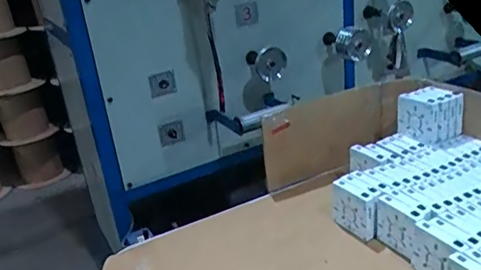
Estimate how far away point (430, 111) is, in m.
0.942
